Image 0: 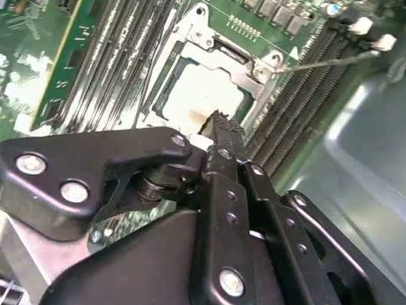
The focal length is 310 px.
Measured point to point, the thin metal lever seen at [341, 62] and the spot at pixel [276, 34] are 48 mm apart.
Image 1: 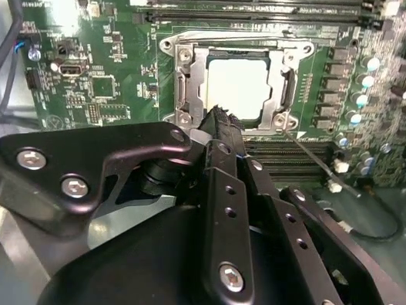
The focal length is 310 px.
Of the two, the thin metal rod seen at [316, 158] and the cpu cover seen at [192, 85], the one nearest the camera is the cpu cover.
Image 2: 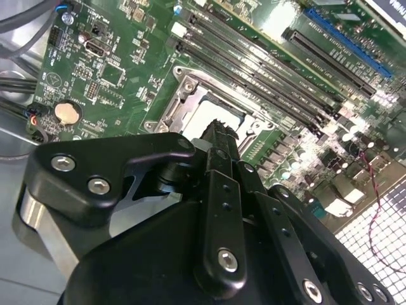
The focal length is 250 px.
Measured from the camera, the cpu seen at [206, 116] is 215 mm away.
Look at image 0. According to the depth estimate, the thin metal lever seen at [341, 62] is 201 mm from the camera.
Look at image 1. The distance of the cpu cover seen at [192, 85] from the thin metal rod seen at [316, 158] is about 119 mm.
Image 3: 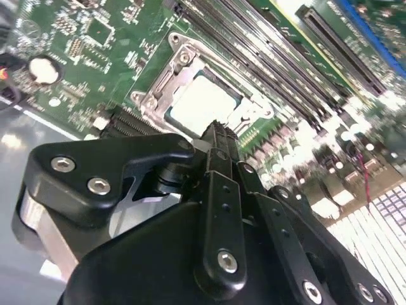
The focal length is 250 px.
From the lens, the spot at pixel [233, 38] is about 176 mm away.
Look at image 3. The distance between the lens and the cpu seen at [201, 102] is 199 mm.
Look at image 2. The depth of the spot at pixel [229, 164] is 120 mm.
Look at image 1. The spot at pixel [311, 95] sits 222 mm from the camera.
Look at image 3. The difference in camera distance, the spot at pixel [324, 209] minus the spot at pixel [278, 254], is 164 mm.
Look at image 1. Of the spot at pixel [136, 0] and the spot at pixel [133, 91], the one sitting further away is the spot at pixel [133, 91].
